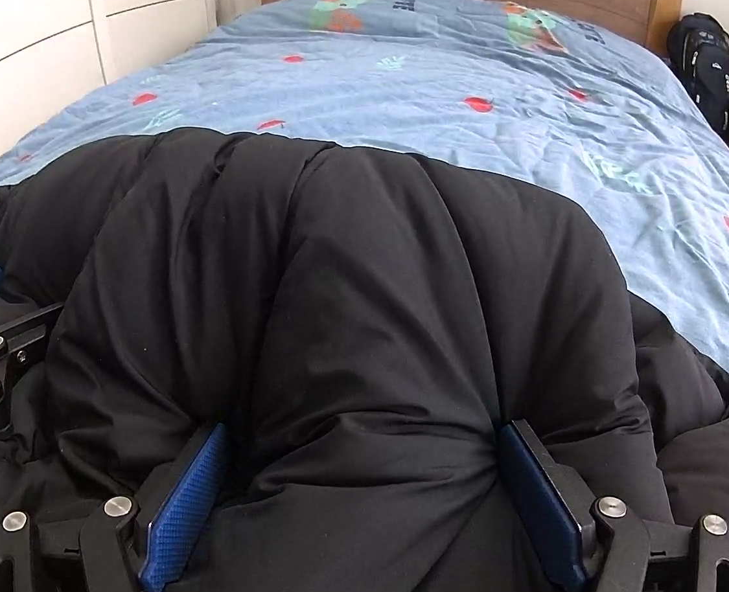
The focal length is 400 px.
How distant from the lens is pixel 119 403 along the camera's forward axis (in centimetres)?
10.0

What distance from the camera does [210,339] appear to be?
0.349 ft

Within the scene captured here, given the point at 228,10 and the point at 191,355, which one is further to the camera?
the point at 228,10

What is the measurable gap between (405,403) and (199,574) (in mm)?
60

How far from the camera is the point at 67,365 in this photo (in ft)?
0.335

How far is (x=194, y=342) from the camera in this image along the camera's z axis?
0.106m

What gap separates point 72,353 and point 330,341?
0.283 feet

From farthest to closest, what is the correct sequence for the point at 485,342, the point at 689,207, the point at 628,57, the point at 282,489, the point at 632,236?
the point at 628,57 > the point at 689,207 > the point at 632,236 > the point at 485,342 > the point at 282,489

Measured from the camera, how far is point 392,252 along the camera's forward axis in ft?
0.329

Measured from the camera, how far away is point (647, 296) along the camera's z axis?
0.217 meters

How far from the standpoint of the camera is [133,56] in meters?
1.020

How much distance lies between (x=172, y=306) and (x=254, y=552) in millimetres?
70

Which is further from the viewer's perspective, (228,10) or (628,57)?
(228,10)

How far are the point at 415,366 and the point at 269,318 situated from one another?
41 mm

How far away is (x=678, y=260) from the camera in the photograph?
24.4 centimetres

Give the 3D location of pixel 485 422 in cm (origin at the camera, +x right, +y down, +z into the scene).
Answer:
(3.2, 3.3, 9.7)

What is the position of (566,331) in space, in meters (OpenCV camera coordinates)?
(0.057, 0.009, 0.102)

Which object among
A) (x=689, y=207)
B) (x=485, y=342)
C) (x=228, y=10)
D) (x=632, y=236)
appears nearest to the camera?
(x=485, y=342)

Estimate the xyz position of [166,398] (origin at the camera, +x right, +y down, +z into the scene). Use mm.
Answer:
(-59, 30, 105)

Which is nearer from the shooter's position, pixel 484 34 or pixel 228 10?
pixel 484 34

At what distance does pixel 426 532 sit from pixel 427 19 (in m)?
1.110

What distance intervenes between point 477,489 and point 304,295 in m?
0.066

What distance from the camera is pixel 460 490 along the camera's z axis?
85 mm
